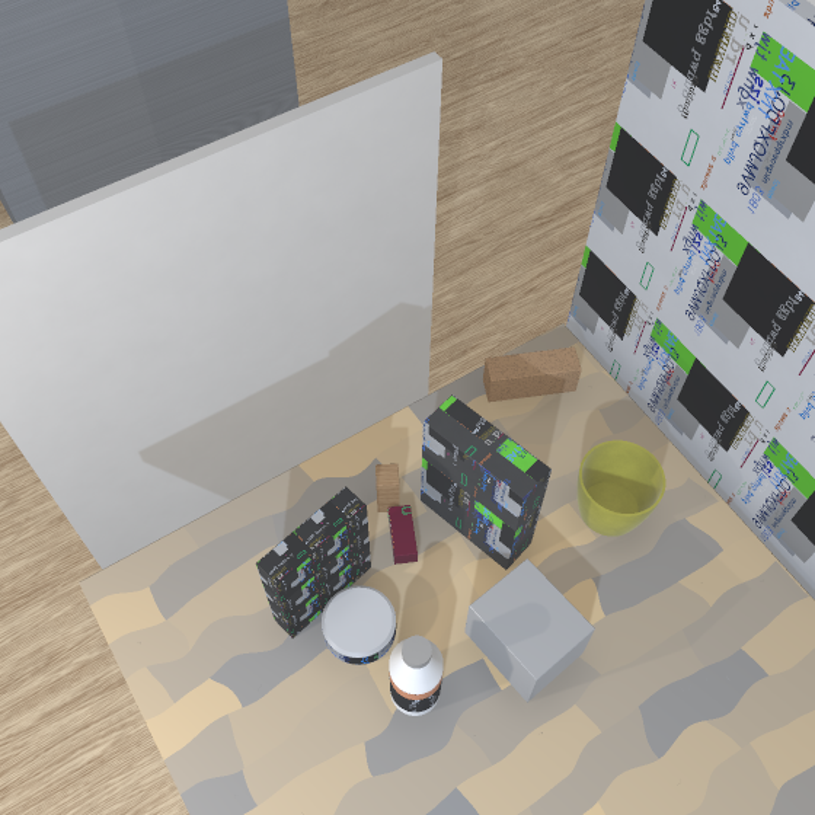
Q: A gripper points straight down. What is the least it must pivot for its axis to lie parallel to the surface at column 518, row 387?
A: Around 0 degrees.
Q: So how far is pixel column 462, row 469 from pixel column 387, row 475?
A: Around 12.3 cm.
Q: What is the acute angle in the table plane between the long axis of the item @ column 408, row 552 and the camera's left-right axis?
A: Around 83 degrees.
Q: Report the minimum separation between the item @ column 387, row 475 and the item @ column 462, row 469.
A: Around 2.7 cm.
